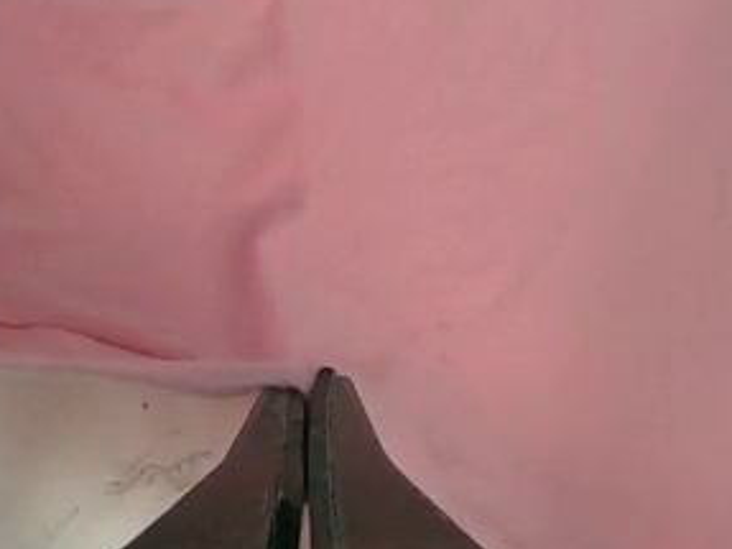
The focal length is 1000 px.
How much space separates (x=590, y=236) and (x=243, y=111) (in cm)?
20.5

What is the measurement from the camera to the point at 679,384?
53.8 centimetres

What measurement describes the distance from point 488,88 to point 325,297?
0.126 meters

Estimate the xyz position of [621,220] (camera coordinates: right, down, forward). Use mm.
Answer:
(125, -26, 500)

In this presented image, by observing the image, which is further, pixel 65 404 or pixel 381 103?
pixel 381 103

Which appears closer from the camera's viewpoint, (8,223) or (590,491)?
(8,223)

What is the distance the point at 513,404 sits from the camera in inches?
17.65

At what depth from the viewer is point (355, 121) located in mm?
382

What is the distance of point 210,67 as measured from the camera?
0.338 m

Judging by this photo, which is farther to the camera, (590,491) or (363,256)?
(590,491)

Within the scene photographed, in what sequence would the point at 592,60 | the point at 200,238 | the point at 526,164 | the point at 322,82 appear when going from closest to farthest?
the point at 200,238, the point at 322,82, the point at 526,164, the point at 592,60

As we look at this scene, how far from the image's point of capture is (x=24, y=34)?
29.3 centimetres

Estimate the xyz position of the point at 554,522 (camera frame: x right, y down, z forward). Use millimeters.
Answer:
(88, 115, 470)

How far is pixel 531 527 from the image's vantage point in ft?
1.503

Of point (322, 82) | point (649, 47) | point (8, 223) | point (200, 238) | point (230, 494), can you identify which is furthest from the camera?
point (649, 47)

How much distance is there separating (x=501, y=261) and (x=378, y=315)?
7.5 centimetres

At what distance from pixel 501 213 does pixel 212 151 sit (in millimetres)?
150

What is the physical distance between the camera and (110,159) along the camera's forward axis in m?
0.313

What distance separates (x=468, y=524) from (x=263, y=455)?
0.336m

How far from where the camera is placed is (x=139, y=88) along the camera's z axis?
0.320 metres

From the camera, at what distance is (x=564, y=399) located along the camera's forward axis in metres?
0.473

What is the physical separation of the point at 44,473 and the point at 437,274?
7.09 inches

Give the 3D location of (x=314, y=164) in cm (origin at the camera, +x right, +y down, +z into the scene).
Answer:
(-1.9, -4.0, 36.9)
